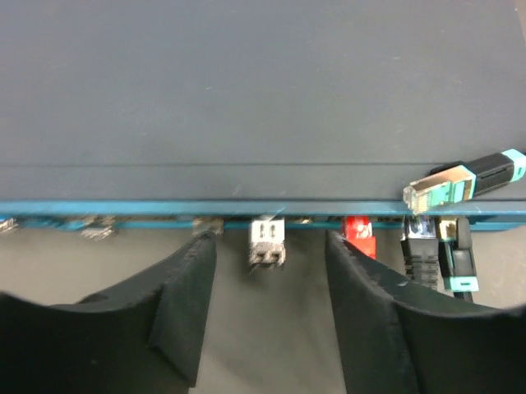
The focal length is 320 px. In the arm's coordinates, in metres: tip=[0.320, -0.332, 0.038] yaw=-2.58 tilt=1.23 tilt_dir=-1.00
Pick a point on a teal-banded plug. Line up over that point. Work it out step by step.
Teal-banded plug: pixel (455, 182)
Going straight down, the gripper lands at: (269, 238)
Gap right in the image ≈ 0.071 m
Gap up in the image ≈ 0.012 m
Image right, in the arm's axes = (cos(yaw), sin(yaw)) = (cos(-2.58), sin(-2.58)) = (-0.846, -0.533)
Image up, in the arm's axes = (-sin(yaw), cos(yaw)) = (0.533, -0.846)
Move = gap right × image right + gap up × image up = 0.071 × (-0.846, -0.533) + 0.012 × (0.533, -0.846) = (-0.054, -0.048) m
New position = tip + move = (0.320, -0.332) + (-0.054, -0.048) = (0.266, -0.380) m
Distance to move = √((-0.054)² + (-0.048)²) = 0.072 m
Lined up before the move (within 0.02 m)? 0.072 ≥ 0.02, so no
